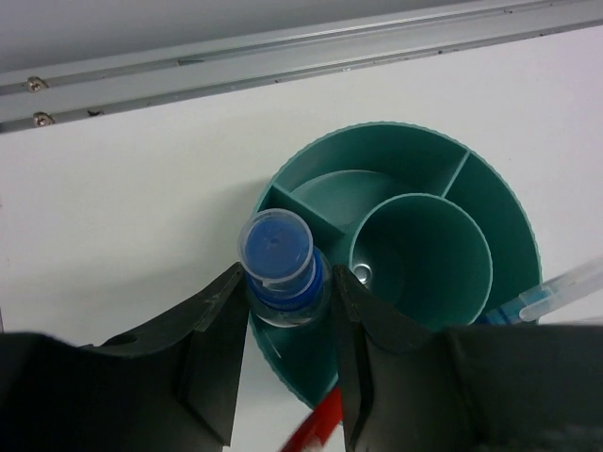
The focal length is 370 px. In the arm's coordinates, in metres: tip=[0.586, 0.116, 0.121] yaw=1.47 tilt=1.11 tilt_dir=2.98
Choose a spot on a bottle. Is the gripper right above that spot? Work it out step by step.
Bottle: at (275, 247)
Spot straight below the gripper: (289, 271)
Gap right in the picture ≈ -0.007 m
Gap up in the picture ≈ 0.002 m
Picture right, in the arm's axes = (cos(yaw), sin(yaw)) = (cos(1.47), sin(1.47)) = (0.101, 0.995)
Picture up, in the arm's axes = (-sin(yaw), cos(yaw)) = (-0.995, 0.101)
Move = gap right * picture right + gap up * picture up = -0.007 * (0.101, 0.995) + 0.002 * (-0.995, 0.101) = (-0.003, -0.007) m
New position = tip + move = (0.586, 0.116) + (-0.003, -0.007) = (0.583, 0.109) m
Length of the move = sqrt((-0.003)^2 + (-0.007)^2) = 0.008 m
Lined up (within 0.02 m)? 0.008 < 0.02, so yes
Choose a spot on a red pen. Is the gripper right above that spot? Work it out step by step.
Red pen: at (316, 432)
Spot straight below the gripper: (289, 271)
Gap right in the picture ≈ 0.010 m
Gap up in the picture ≈ -0.060 m
Picture right, in the arm's axes = (cos(yaw), sin(yaw)) = (cos(1.47), sin(1.47)) = (0.101, 0.995)
Picture up, in the arm's axes = (-sin(yaw), cos(yaw)) = (-0.995, 0.101)
Move = gap right * picture right + gap up * picture up = 0.010 * (0.101, 0.995) + (-0.060) * (-0.995, 0.101) = (0.061, 0.004) m
New position = tip + move = (0.586, 0.116) + (0.061, 0.004) = (0.647, 0.120) m
Length of the move = sqrt(0.061^2 + 0.004^2) = 0.061 m
Lined up (within 0.02 m)? 0.061 >= 0.02, so no
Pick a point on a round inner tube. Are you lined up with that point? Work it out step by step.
Round inner tube: at (421, 247)
Spot straight below the gripper: (289, 271)
Gap right in the picture ≈ 0.072 m
Gap up in the picture ≈ 0.016 m
Picture right, in the arm's axes = (cos(yaw), sin(yaw)) = (cos(1.47), sin(1.47)) = (0.101, 0.995)
Picture up, in the arm's axes = (-sin(yaw), cos(yaw)) = (-0.995, 0.101)
Move = gap right * picture right + gap up * picture up = 0.072 * (0.101, 0.995) + 0.016 * (-0.995, 0.101) = (-0.009, 0.073) m
New position = tip + move = (0.586, 0.116) + (-0.009, 0.073) = (0.577, 0.189) m
Length of the move = sqrt((-0.009)^2 + 0.073^2) = 0.074 m
Lined up (within 0.02 m)? 0.074 >= 0.02, so no
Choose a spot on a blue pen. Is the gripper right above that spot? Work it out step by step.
Blue pen: at (565, 287)
Spot straight below the gripper: (289, 271)
Gap right in the picture ≈ 0.117 m
Gap up in the picture ≈ -0.007 m
Picture right, in the arm's axes = (cos(yaw), sin(yaw)) = (cos(1.47), sin(1.47)) = (0.101, 0.995)
Picture up, in the arm's axes = (-sin(yaw), cos(yaw)) = (-0.995, 0.101)
Move = gap right * picture right + gap up * picture up = 0.117 * (0.101, 0.995) + (-0.007) * (-0.995, 0.101) = (0.019, 0.116) m
New position = tip + move = (0.586, 0.116) + (0.019, 0.116) = (0.605, 0.232) m
Length of the move = sqrt(0.019^2 + 0.116^2) = 0.118 m
Lined up (within 0.02 m)? 0.118 >= 0.02, so no
